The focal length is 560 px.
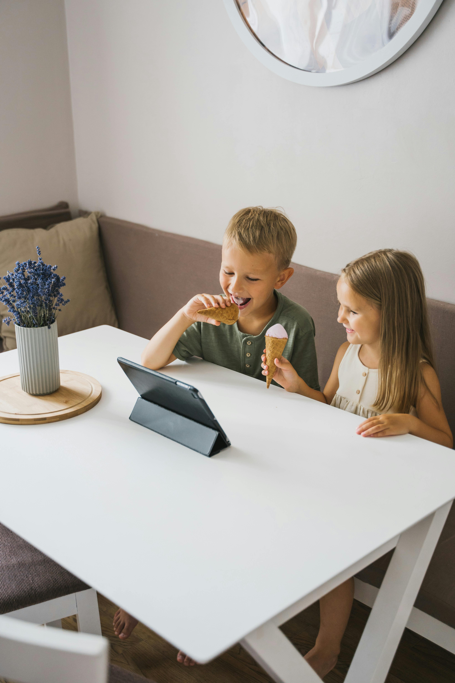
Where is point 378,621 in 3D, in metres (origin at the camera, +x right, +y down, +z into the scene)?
(0.29, 0.54, 1.08)

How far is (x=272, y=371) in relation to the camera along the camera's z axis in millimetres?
1392

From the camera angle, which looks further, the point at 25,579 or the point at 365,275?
the point at 365,275

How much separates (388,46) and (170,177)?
1.12 metres

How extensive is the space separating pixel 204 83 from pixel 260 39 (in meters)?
0.34

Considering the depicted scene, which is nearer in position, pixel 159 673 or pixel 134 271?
pixel 159 673

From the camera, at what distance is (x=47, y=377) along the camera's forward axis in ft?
4.32

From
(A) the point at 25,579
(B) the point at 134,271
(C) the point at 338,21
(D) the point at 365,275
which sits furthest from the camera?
(B) the point at 134,271

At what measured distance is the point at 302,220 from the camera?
2109mm

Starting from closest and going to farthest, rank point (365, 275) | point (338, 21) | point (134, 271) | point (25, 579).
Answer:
point (25, 579), point (365, 275), point (338, 21), point (134, 271)

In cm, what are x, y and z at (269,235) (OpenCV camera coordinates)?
(11, -29, 154)

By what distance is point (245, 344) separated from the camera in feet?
5.39

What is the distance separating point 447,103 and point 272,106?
0.66 meters

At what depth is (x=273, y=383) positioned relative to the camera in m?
1.67

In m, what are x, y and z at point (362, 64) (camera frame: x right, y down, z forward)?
(0.42, -0.87, 1.78)

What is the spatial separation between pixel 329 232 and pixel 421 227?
1.16 ft

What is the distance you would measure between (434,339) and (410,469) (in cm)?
73

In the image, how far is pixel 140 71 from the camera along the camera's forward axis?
249 cm

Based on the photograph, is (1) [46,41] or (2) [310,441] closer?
(2) [310,441]

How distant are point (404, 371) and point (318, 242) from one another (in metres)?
0.79

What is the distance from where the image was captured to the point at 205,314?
146 centimetres

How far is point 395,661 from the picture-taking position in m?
1.53

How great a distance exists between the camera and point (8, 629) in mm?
591
